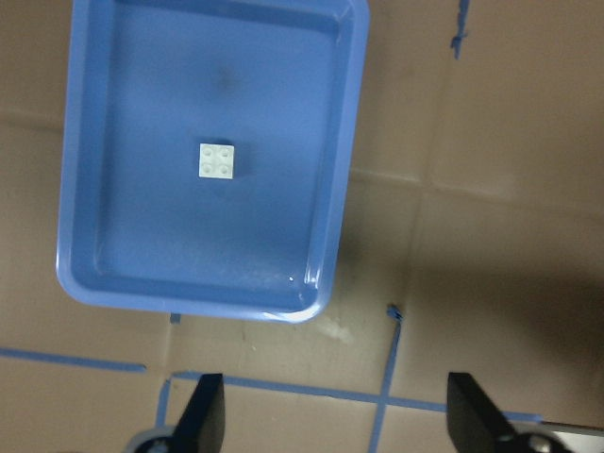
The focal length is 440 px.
Input: how far should the hand go to the side and up or down to be in front of the blue tray at 173,75
I need it in centimeters. No need to be exact. Say it as you would aloud.
Output: left by fourteen centimetres and up by eighteen centimetres
Input: How far is the blue tray at 173,75 beyond where the jaws currently end, along the gripper axis? I need it in centimeters. No need to be exact. Say it as you would aloud.
Output: twenty-nine centimetres
